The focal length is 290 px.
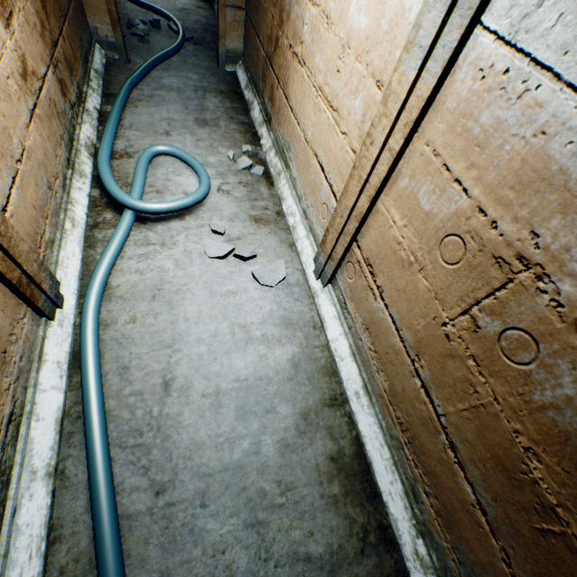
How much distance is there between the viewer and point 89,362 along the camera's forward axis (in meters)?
1.54

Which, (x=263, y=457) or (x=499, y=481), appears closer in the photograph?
(x=499, y=481)

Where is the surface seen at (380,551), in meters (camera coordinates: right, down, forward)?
(0.45, 1.29, 1.42)

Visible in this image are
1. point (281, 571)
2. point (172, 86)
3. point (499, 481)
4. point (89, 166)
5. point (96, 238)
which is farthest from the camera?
point (172, 86)

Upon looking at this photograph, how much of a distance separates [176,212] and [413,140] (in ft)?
5.70

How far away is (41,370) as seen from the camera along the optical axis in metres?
1.44

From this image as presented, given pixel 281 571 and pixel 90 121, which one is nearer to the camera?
pixel 281 571

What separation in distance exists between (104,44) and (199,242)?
10.1 feet

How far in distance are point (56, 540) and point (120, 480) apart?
286mm

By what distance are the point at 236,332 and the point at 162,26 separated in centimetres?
496

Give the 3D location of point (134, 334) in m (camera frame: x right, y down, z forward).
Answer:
(-0.94, 0.28, 1.75)

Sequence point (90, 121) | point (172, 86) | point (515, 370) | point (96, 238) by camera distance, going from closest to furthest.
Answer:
point (515, 370) < point (96, 238) < point (90, 121) < point (172, 86)

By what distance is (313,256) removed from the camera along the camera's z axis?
221 cm

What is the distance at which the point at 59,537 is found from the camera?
123 centimetres

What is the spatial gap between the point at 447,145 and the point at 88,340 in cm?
194

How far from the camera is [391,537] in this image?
57.4 inches

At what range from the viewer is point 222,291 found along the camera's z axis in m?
2.03

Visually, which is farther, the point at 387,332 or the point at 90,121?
the point at 90,121

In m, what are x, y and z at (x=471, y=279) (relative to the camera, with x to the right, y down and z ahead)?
(0.63, -0.03, 0.99)

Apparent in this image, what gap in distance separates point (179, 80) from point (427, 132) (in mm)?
3573

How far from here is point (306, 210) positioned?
230 centimetres

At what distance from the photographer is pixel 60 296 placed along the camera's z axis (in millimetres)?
1656

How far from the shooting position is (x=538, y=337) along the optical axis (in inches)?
31.9
